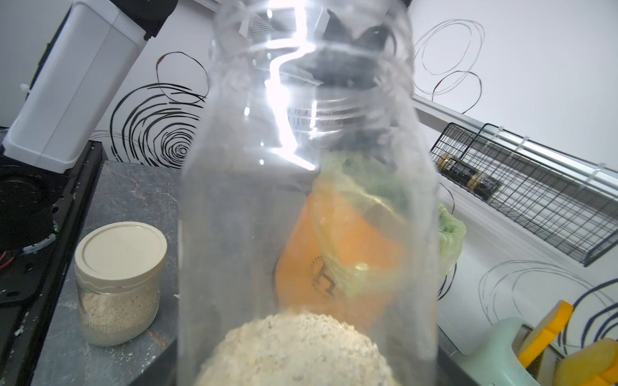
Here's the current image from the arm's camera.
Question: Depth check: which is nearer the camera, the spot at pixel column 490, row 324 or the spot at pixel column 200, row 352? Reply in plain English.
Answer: In this photo, of the spot at pixel column 490, row 324 and the spot at pixel column 200, row 352, the one closer to the camera is the spot at pixel column 200, row 352.

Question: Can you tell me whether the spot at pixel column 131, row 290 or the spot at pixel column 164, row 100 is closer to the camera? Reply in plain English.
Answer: Between the spot at pixel column 131, row 290 and the spot at pixel column 164, row 100, the one that comes first in depth is the spot at pixel column 131, row 290.

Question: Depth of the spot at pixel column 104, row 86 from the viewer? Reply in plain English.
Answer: The camera sees the spot at pixel column 104, row 86 at a depth of 22.8 cm.

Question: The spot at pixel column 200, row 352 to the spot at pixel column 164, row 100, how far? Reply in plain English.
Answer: The Euclidean distance from the spot at pixel column 200, row 352 to the spot at pixel column 164, row 100 measures 65.0 cm.

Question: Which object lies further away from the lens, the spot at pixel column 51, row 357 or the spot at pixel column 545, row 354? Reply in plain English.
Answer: Of the two, the spot at pixel column 51, row 357 and the spot at pixel column 545, row 354, the farther is the spot at pixel column 545, row 354.

